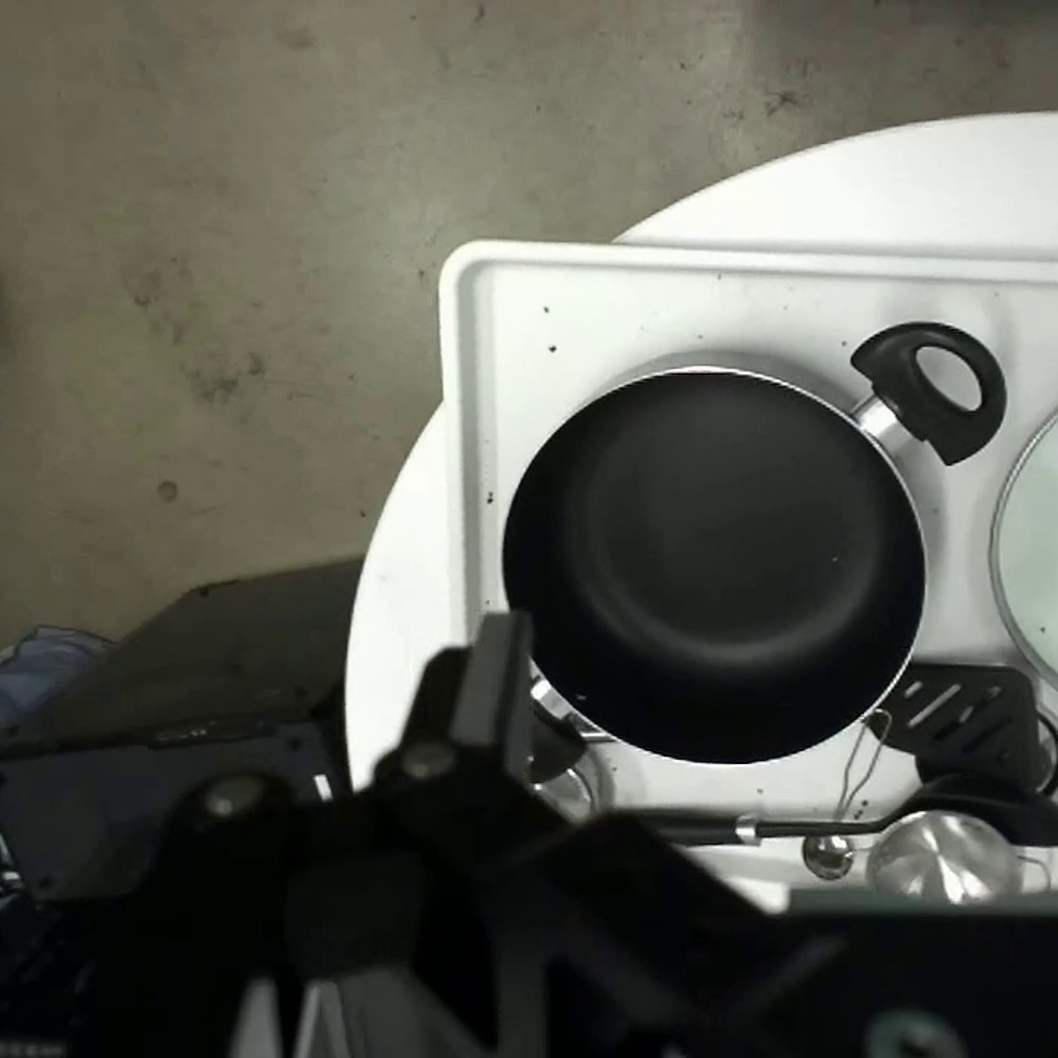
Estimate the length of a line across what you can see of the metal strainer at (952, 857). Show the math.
True size ≈ 10.1 cm
Edges: (870, 849), (1022, 864)
Size in the image = √((1022 − 870)² + (864 − 849)²) = 153 px
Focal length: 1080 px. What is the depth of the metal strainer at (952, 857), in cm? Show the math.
Distance = focal length × true size ÷ size in the image = 1080 × 10.1 ÷ 153 = 71.3 cm
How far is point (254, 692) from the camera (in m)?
1.282
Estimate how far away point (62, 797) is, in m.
1.277
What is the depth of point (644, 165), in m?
1.425
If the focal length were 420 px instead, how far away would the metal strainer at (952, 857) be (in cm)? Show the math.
Distance = focal length × true size ÷ size in the image = 420 × 10.1 ÷ 153 = 27.7 cm
